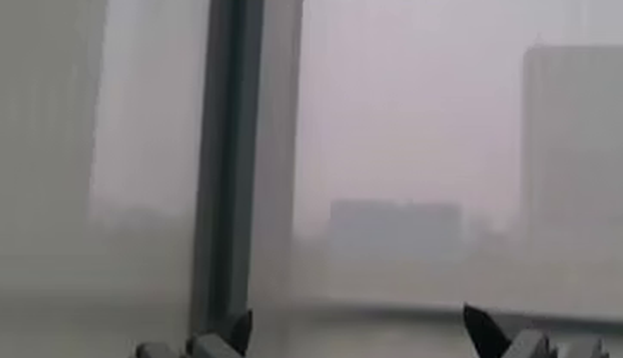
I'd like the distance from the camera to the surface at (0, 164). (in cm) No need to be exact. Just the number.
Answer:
108
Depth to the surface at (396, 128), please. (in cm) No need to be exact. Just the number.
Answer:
94
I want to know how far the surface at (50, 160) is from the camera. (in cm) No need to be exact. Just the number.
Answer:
106
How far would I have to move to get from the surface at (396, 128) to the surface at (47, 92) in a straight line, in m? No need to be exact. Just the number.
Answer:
0.65
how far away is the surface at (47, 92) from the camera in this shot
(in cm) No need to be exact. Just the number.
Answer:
107
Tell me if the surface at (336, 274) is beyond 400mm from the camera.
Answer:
yes
